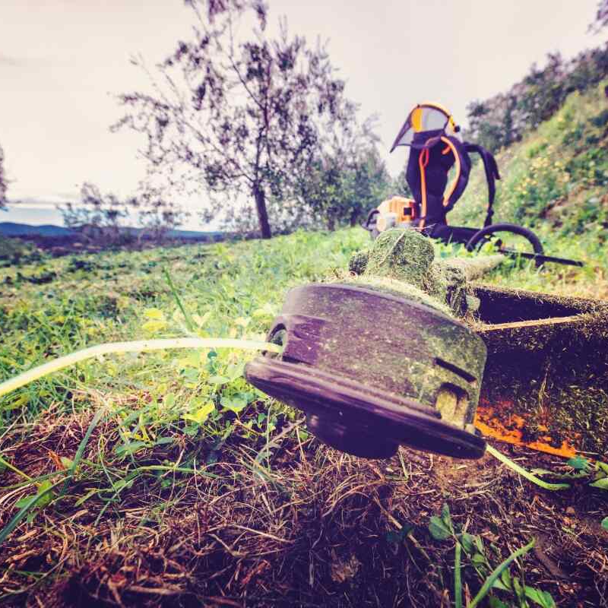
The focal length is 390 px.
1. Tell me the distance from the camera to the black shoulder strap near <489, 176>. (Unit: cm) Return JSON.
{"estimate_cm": 158.1}
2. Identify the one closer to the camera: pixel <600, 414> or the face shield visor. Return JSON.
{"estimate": "pixel <600, 414>"}
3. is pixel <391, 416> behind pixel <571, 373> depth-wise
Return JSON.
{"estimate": false}
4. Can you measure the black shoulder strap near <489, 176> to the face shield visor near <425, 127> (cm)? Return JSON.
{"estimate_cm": 33.0}
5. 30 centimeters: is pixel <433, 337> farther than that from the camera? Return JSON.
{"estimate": true}
